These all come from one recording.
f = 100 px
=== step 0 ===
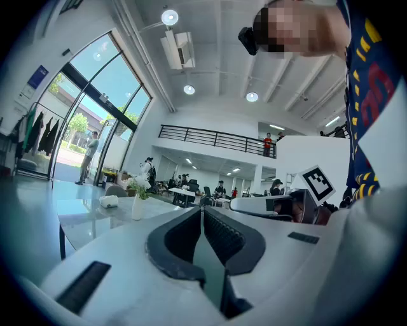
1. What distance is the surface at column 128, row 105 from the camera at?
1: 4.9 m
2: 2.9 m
2
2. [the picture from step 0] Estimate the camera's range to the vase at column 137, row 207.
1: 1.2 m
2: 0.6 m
2
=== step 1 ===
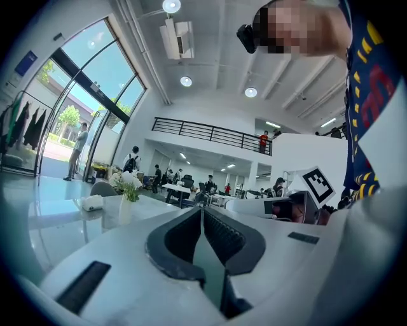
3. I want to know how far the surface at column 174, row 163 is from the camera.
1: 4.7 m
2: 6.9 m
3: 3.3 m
2
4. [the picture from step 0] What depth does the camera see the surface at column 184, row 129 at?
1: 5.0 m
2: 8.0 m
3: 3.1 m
1
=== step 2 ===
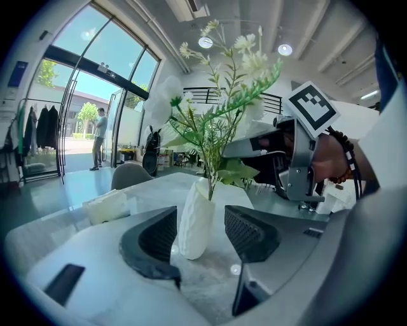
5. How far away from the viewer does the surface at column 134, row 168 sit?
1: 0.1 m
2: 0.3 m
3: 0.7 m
3
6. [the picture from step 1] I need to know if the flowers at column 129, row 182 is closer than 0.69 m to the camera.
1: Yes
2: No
1
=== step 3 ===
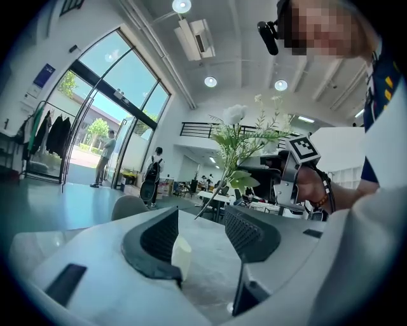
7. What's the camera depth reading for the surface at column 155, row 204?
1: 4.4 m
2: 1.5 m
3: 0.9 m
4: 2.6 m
4
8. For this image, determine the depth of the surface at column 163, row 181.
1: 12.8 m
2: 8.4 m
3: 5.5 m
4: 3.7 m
4
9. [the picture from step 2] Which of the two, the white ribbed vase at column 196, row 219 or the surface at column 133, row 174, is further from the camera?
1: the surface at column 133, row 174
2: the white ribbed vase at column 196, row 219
1
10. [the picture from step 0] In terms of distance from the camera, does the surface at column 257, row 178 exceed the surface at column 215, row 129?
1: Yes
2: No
2
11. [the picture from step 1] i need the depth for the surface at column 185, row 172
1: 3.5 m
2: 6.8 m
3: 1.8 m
2
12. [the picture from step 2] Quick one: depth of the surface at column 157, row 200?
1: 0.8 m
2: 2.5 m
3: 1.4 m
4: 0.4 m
4
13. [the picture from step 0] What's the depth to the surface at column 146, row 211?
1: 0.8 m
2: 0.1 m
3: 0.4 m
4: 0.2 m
1
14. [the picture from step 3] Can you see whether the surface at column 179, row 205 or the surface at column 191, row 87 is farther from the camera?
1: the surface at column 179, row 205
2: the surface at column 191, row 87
2
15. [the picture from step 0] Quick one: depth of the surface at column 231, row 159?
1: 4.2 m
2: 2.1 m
1
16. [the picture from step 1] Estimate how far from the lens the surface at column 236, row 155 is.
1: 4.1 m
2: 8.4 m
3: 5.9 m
1
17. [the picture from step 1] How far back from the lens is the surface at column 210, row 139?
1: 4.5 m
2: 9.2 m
1
